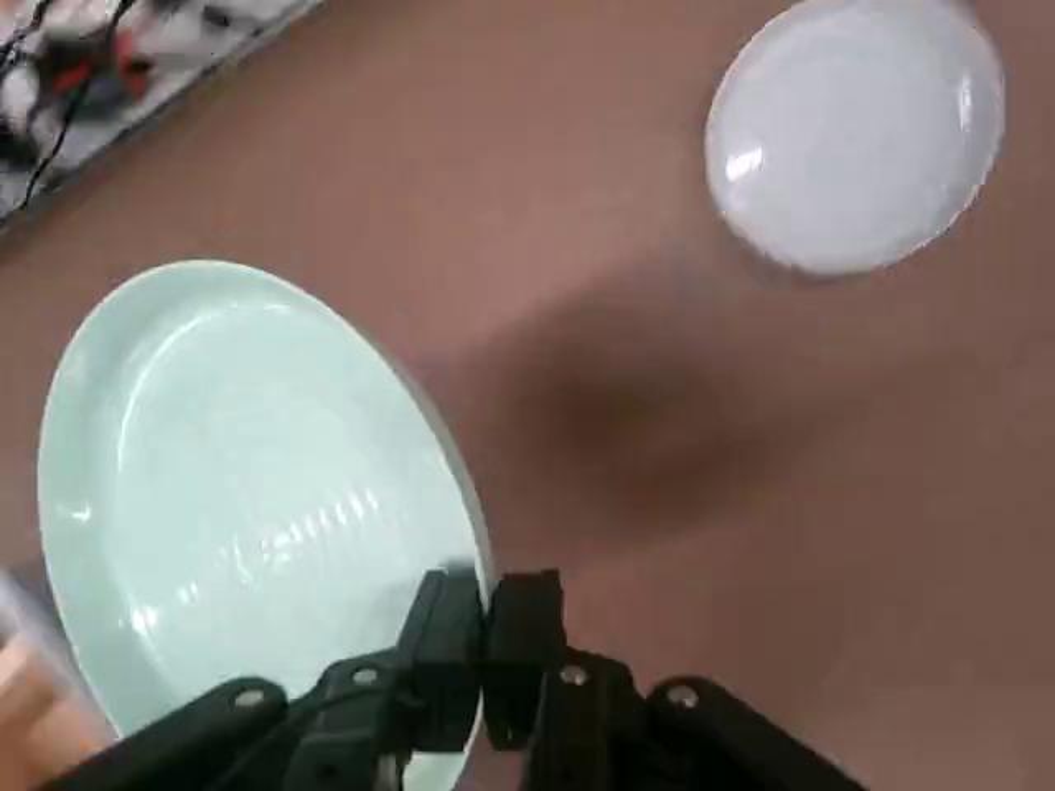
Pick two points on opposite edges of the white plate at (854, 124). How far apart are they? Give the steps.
True size: about 18.8 cm
Edge pixels: (706, 137), (999, 137)
Apparent size = 999 - 706 = 293 px
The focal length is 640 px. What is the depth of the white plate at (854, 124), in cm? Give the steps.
Distance = focal length * true size / apparent size = 640 * 18.8 / 293 = 41.1 cm
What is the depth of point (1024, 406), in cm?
44.9
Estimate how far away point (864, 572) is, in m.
0.495
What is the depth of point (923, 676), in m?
0.498
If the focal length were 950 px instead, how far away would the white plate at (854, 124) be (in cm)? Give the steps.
Distance = focal length * true size / apparent size = 950 * 18.8 / 293 = 61.0 cm
